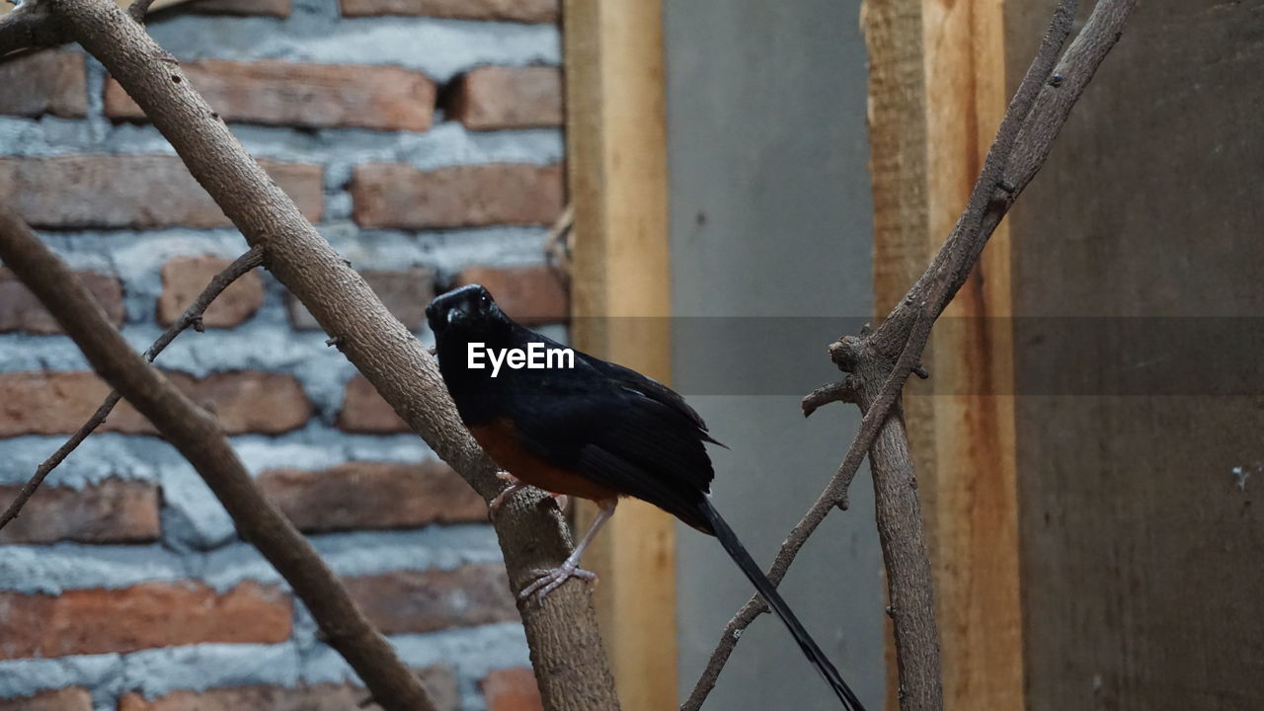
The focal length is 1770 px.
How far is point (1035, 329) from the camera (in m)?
0.87
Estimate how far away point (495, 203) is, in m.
1.11
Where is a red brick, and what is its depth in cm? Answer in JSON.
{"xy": [302, 95], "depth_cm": 107.2}
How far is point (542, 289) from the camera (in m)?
1.12
